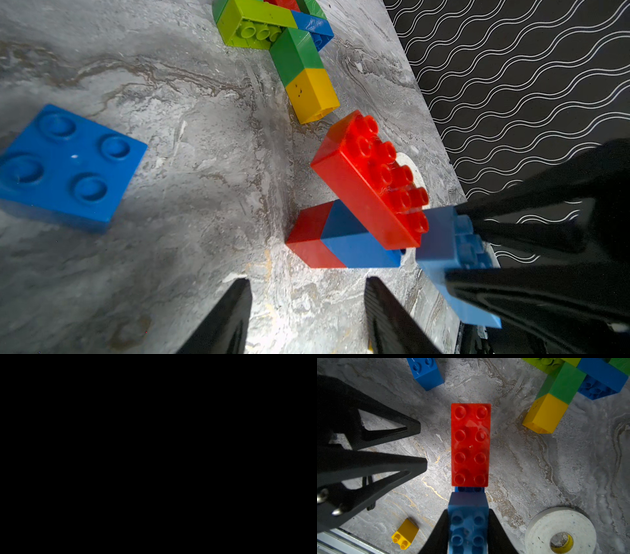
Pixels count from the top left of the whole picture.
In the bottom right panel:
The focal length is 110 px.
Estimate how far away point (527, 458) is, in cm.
18.7
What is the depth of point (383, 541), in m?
0.216
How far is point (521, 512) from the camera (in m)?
0.201
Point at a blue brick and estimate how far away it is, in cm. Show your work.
Position in the image: (467, 529)
Edge pixels: (449, 520), (488, 520)
Size in pixels = 488 - 449 = 39 px
Physical size ≈ 3.0 cm
Distance from the camera = focal length × physical size / size in pixels = 110 × 3.0 / 39 = 8.5 cm
